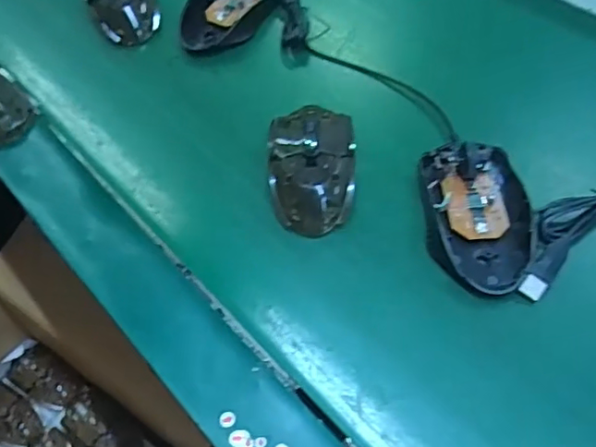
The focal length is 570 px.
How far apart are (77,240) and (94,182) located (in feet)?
0.176

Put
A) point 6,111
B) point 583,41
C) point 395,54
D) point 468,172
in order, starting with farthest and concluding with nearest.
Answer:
point 395,54 > point 583,41 > point 6,111 > point 468,172

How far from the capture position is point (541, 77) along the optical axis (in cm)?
51.9

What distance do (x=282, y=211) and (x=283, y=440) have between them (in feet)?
0.479

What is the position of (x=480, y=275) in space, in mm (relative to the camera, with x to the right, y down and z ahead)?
(112, 32, 351)

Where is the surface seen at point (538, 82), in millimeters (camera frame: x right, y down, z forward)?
(217, -128, 520)

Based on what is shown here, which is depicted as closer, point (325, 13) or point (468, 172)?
point (468, 172)

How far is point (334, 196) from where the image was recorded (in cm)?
38.3

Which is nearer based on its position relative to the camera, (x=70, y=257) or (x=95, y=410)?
(x=70, y=257)

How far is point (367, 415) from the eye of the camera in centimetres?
46.4

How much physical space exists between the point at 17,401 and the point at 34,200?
0.447 metres

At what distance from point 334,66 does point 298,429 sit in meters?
0.295

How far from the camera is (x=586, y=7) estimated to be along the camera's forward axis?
49.2 cm

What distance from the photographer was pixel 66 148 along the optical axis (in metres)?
0.443

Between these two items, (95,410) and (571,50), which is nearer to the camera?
(571,50)

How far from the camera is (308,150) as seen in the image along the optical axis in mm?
385

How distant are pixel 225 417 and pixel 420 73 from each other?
377 mm

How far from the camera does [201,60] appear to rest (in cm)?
50.3

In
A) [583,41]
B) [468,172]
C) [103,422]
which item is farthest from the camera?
[103,422]

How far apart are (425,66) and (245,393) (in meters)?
0.365

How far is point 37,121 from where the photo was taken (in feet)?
1.490

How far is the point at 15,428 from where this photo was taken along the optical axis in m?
0.720

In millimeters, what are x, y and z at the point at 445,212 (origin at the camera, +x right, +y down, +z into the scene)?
(96, -7, 373)
